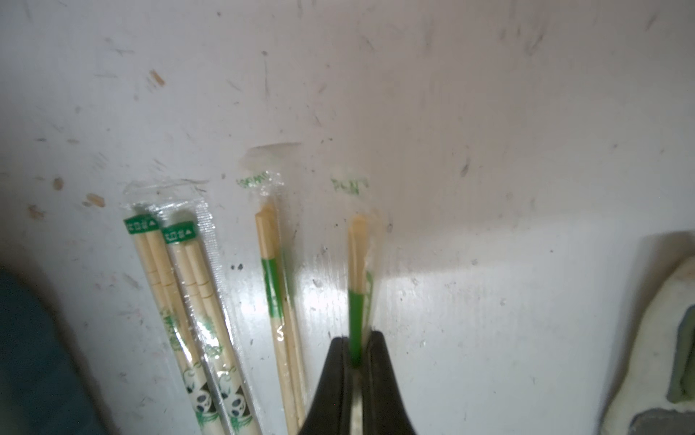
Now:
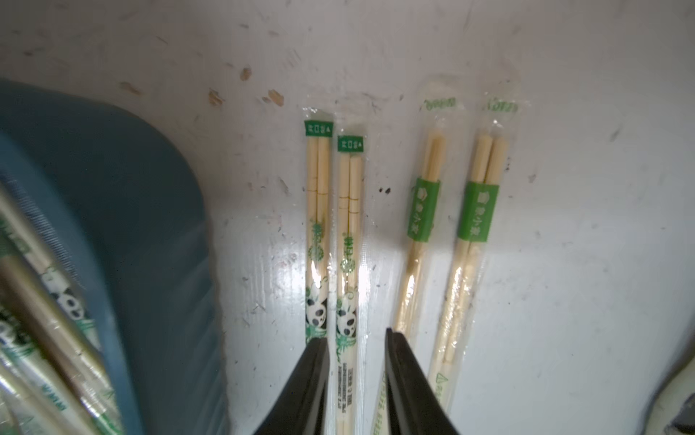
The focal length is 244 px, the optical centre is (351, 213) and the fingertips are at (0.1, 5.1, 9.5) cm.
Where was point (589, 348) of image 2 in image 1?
[513, 382]
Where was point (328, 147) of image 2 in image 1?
[159, 239]
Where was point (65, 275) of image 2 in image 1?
out of view
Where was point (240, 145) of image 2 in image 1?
[75, 250]
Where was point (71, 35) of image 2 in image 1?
out of view
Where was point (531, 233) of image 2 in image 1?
[408, 281]
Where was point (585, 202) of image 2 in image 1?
[457, 240]
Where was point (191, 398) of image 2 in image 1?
out of view
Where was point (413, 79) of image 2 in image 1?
[230, 156]
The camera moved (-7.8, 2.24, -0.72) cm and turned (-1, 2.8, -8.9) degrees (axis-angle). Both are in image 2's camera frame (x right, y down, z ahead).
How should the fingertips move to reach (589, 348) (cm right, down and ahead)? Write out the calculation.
Same point in image 1: (513, 382)
Lens distortion: small
Corrected for the turn = (513, 382) rotated by (1, -2.8, 8.9) degrees = (468, 392)
Parallax in x = 468 - 589 = -121 px
Pixels from centre = 468 - 351 = 117 px
Depth = (focal length * move right - pixels from centre * move ahead) / parallax = (244 * (-7.8) - 117 * (-0.72)) / (-121) = (-1903.2 - (-84.24)) / (-121) = -1818.96 / (-121) = 15.0 cm
Right of the camera ≈ 14.7 cm
Down from the camera ≈ 7.8 cm
From the fingertips = (right, down, depth) - fingertips = (14.7, 7.8, 15.0) - (0.1, 5.1, 9.5) = (14.6, 2.7, 5.5) cm
Between the fingers? no
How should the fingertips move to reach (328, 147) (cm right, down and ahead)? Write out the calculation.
Same point in image 1: (159, 239)
Lens distortion: small
Corrected for the turn = (159, 239) rotated by (1, -2.8, 8.9) degrees = (138, 204)
Parallax in x = 138 - 328 = -190 px
Pixels from centre = 138 - 351 = -213 px
Depth = (focal length * move right - pixels from centre * move ahead) / parallax = (244 * (-7.8) - (-213) * (-0.72)) / (-190) = (-1903.2 - 153.36) / (-190) = -2056.56 / (-190) = 10.8 cm
Right of the camera ≈ -1.1 cm
Down from the camera ≈ -2.7 cm
From the fingertips = (right, down, depth) - fingertips = (-1.1, -2.7, 10.8) - (0.1, 5.1, 9.5) = (-1.2, -7.8, 1.3) cm
Between the fingers? no
